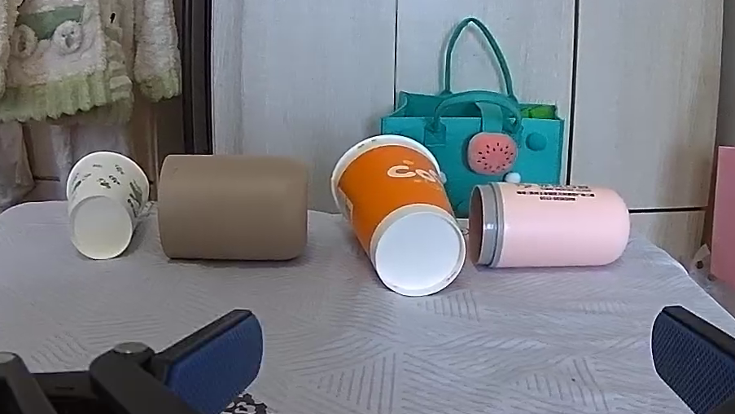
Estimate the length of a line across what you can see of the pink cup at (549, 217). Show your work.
True size ≈ 5.8 cm
Edges: (549, 185), (549, 267)
Size in the image = 267 - 185 = 82 px
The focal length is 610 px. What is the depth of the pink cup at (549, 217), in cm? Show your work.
Distance = focal length · true size / size in the image = 610 · 5.8 / 82 = 43.1 cm
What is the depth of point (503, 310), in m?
0.36
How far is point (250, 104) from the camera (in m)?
1.09
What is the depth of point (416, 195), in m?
0.39
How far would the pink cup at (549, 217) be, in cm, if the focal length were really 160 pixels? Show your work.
Distance = focal length · true size / size in the image = 160 · 5.8 / 82 = 11.3 cm
